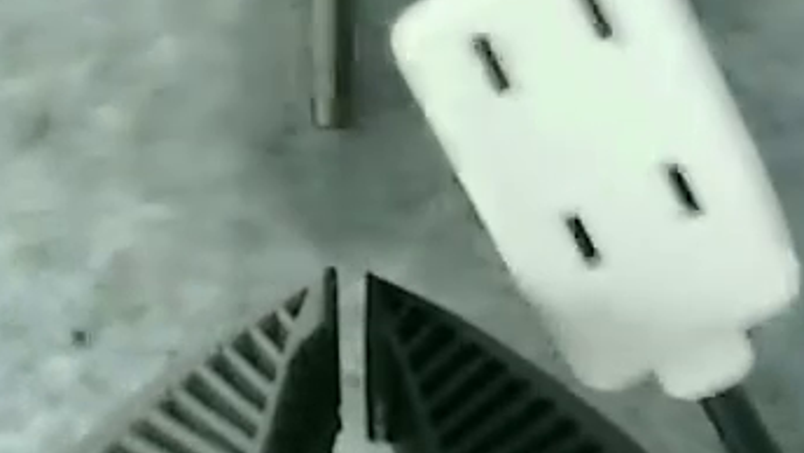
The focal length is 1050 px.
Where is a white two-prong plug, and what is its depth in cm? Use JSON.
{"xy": [569, 87], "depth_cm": 11.1}
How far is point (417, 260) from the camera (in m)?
0.137
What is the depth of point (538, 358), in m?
0.138
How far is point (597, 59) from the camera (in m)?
0.111
